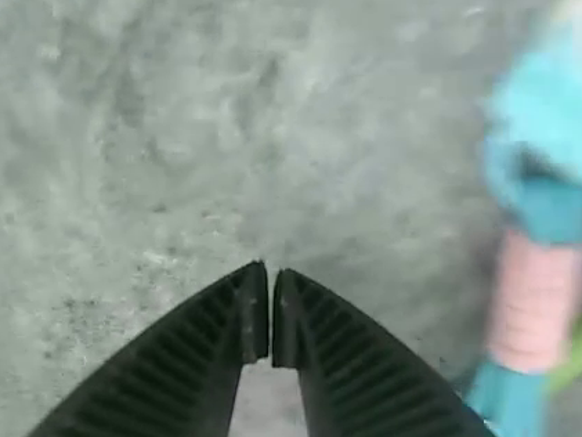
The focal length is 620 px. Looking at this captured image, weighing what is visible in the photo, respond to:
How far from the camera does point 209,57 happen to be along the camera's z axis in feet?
0.363

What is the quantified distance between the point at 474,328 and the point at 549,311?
0.064 feet

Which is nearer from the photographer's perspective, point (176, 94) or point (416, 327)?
point (176, 94)

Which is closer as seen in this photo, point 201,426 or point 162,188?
point 201,426

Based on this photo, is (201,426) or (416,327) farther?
(416,327)

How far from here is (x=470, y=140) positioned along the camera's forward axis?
116mm

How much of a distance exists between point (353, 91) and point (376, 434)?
58mm

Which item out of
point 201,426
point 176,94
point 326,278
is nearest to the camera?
point 201,426

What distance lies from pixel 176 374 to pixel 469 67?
71mm

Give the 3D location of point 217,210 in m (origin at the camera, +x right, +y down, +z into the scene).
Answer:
(-0.015, -0.002, 0.128)

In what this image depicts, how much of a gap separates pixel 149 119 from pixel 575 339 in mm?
102

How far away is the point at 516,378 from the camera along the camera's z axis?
13.2 centimetres

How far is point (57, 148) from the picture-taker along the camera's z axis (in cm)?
12.3

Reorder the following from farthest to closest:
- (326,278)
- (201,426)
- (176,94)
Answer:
(326,278) → (176,94) → (201,426)

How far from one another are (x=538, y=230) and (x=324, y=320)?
0.045 meters

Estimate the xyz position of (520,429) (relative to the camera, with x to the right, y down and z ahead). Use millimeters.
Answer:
(49, 45, 134)

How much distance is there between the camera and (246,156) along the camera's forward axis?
121 millimetres

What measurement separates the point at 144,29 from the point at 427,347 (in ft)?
0.301

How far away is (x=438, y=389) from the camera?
0.095m

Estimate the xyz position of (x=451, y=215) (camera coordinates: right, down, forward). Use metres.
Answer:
(0.032, -0.001, 0.124)

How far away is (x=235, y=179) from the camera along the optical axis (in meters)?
0.124

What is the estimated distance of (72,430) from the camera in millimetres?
86

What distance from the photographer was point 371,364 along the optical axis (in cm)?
10.1
